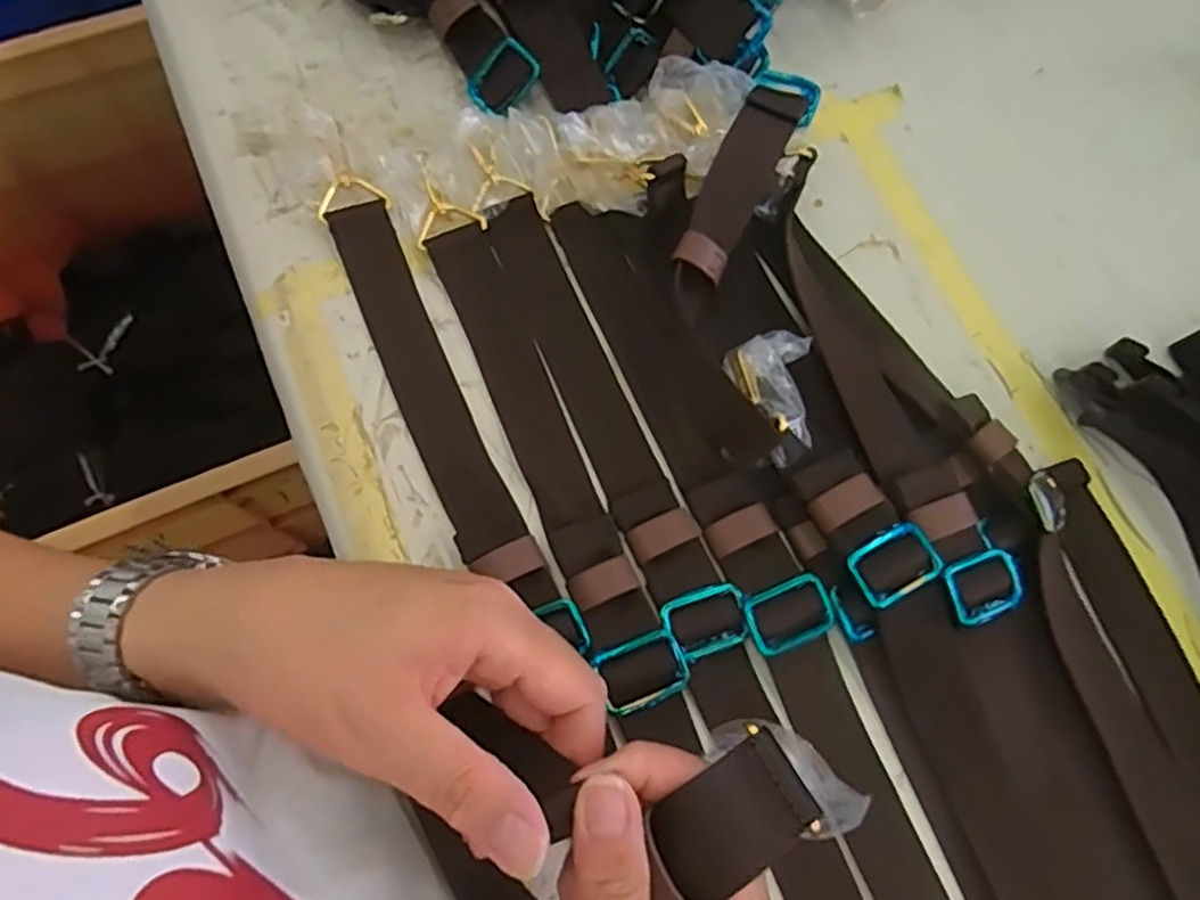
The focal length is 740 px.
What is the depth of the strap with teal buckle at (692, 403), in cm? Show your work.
Edge pixels: (574, 203), (796, 648)
Actual size ~ 27.4 cm
Size in pixels = sqrt((796 - 574)**2 + (648 - 203)**2) = 497 px
Depth = focal length * actual size / size in pixels = 740 * 27.4 / 497 = 40.8 cm
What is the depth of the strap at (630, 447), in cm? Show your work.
Edge pixels: (501, 215), (710, 638)
Actual size ~ 26.4 cm
Size in pixels = sqrt((710 - 501)**2 + (638 - 215)**2) = 472 px
Depth = focal length * actual size / size in pixels = 740 * 26.4 / 472 = 41.4 cm
